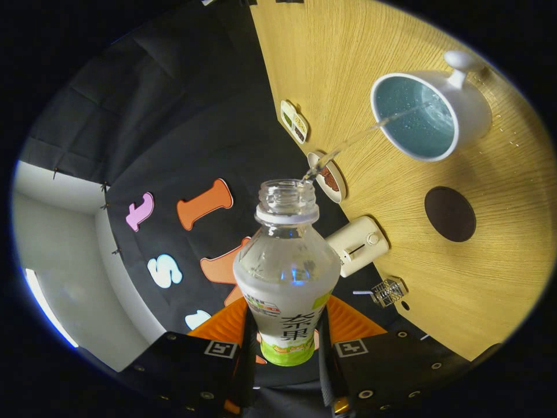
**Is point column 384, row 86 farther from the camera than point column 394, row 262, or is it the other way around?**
point column 394, row 262

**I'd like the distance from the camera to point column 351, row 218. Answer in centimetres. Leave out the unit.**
59.5

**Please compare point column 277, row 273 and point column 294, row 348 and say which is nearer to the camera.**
point column 277, row 273

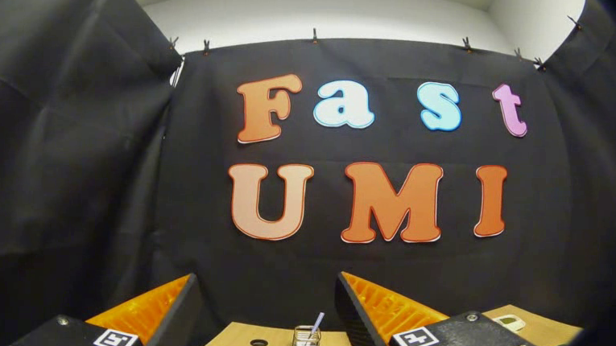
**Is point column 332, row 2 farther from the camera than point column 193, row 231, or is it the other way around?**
point column 332, row 2

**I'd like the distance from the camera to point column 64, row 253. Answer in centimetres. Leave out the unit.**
45.6

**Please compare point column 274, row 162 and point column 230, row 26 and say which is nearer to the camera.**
point column 274, row 162

